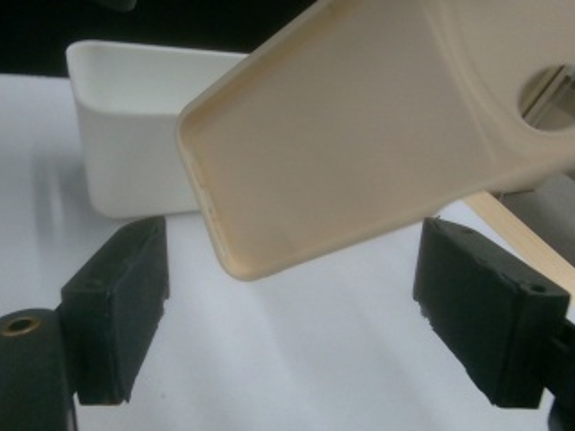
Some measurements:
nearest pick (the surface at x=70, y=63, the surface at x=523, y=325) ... surface at x=523, y=325
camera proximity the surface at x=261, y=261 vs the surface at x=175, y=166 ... surface at x=261, y=261
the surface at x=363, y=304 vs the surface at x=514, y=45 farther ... surface at x=363, y=304
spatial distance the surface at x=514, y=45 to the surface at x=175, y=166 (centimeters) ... 19.8
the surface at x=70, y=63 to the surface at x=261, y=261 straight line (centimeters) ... 18.6
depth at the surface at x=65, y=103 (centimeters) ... 35.6
